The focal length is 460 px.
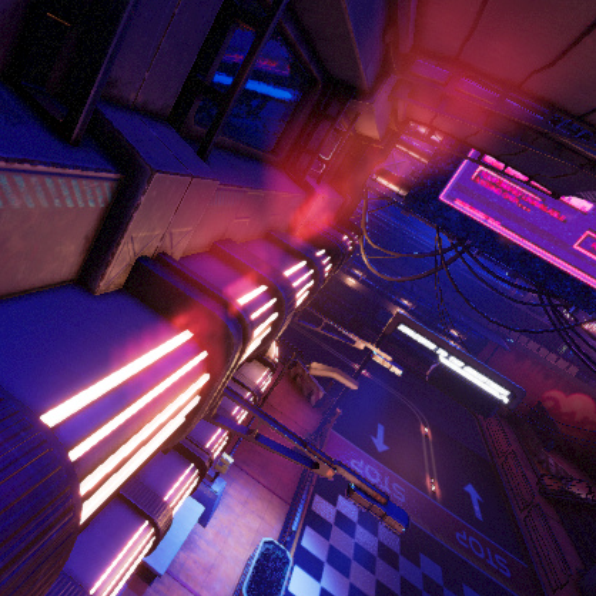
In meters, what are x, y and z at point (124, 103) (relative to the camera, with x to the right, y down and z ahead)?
(-1.01, -1.14, 2.50)

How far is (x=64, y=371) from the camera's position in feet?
5.84

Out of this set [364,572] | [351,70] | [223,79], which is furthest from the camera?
[364,572]

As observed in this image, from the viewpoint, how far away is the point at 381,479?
2175 cm

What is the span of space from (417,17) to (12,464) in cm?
568

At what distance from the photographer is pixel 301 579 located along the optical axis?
1445 cm

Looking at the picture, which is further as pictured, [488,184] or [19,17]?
[488,184]

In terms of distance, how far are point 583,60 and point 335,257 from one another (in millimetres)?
4004

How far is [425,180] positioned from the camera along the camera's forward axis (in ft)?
55.9

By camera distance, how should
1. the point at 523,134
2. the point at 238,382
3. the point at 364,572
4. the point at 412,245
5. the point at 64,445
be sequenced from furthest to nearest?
the point at 412,245 → the point at 364,572 → the point at 238,382 → the point at 523,134 → the point at 64,445

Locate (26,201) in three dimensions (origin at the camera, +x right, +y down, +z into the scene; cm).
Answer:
(-107, -38, 170)

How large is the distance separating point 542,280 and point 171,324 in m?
17.5

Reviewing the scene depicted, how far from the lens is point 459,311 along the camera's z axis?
40.0 metres

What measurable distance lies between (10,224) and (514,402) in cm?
1847

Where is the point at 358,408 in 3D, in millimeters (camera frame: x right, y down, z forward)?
(3335, 6142, 26903)

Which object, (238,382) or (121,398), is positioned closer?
(121,398)

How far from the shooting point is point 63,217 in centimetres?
196

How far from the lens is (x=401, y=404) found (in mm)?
31062

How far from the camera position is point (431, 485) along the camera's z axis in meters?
23.9

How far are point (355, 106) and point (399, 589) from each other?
52.7ft

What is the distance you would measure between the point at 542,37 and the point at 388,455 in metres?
22.4

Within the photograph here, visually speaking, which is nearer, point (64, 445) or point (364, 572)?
point (64, 445)

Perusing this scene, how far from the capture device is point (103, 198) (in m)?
2.15
